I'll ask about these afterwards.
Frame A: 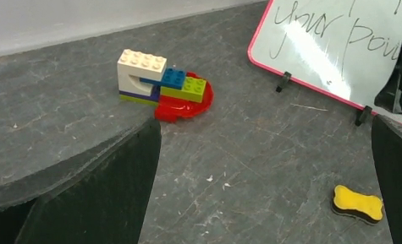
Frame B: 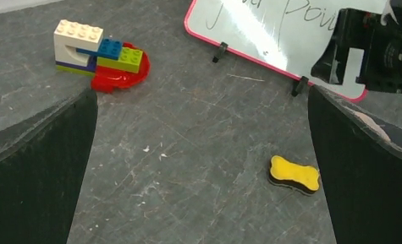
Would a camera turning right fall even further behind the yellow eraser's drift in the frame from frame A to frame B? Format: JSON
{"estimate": "yes"}

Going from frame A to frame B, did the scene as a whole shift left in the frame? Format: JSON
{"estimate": "yes"}

